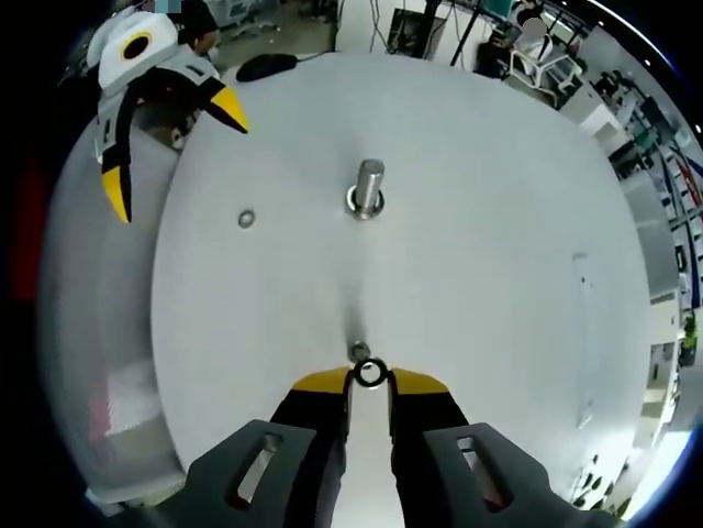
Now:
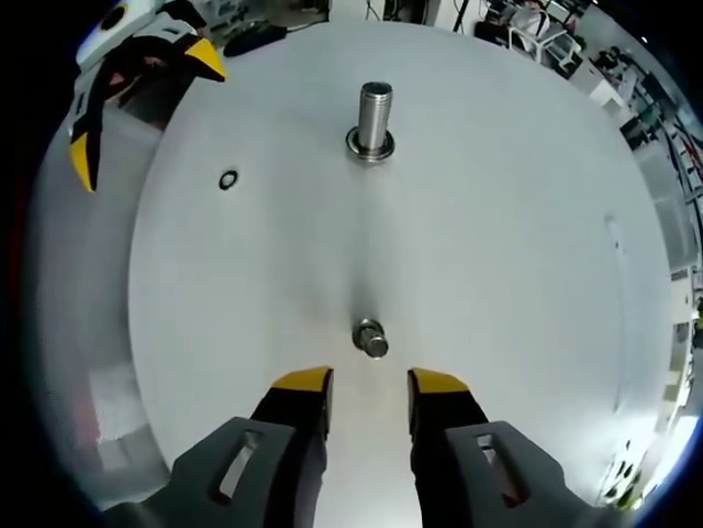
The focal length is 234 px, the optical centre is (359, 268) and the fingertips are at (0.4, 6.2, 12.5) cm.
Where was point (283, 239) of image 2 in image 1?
[293, 276]
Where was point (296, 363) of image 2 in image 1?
[302, 370]
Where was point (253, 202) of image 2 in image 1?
[266, 242]
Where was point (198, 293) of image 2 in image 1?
[219, 312]
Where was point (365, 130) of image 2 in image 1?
[361, 192]
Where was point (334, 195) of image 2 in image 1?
[334, 244]
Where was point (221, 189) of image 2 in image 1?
[240, 227]
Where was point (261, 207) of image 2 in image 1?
[275, 248]
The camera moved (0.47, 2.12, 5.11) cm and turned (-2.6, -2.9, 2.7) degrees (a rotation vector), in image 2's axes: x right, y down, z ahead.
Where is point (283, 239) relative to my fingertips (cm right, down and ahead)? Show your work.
Same point in image 1: (293, 276)
Lens distortion: too large to triangulate
Estimated depth ≈ 15.5 cm
Right of the camera ≈ -5.2 cm
Down from the camera ≈ -2.0 cm
From the fingertips = (right, down, depth) - fingertips = (-5.2, -2.0, 15.5) - (0.4, 6.2, 12.5) = (-5.6, -8.2, 3.0) cm
Would closing now pinch that exact spot? no
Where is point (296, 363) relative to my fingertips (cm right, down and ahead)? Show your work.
Same point in image 1: (302, 370)
Lens distortion: small
With the camera's turn undone = (302, 370) rotated by (2.6, 2.9, -2.7) degrees = (320, 359)
Shift in x = 320 - 296 = 24 px
Pixels from centre = 320 - 359 = -39 px
Depth = (focal length * move right - pixels from centre * move ahead) / shift = (234 * 0.47 - (-39) * 5.11) / 24 = (109.98 - (-199.29)) / 24 = 309.27 / 24 = 12.9 cm
Right of the camera ≈ -3.8 cm
Down from the camera ≈ 5.8 cm
From the fingertips = (right, down, depth) - fingertips = (-3.8, 5.8, 12.9) - (0.4, 6.2, 12.5) = (-4.2, -0.4, 0.4) cm
Would closing now pinch that exact spot? maybe
